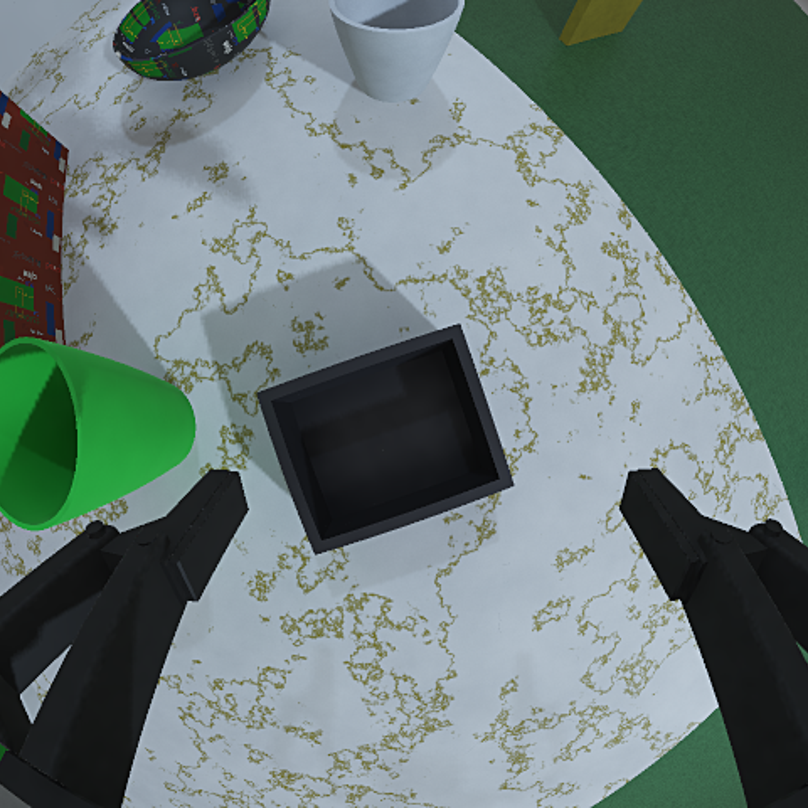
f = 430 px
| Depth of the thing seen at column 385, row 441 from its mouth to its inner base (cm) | 4 cm |
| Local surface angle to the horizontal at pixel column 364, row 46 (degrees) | 82 degrees |
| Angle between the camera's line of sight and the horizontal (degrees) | 88 degrees |
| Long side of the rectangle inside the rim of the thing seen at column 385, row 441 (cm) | 8 cm |
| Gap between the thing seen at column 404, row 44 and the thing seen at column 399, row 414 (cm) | 15 cm |
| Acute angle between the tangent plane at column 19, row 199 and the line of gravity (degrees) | 0 degrees |
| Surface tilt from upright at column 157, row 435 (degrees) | 5 degrees |
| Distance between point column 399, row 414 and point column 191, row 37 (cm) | 34 cm |
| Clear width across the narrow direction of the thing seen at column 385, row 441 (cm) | 6 cm |
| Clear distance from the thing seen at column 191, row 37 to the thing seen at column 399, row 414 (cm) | 22 cm |
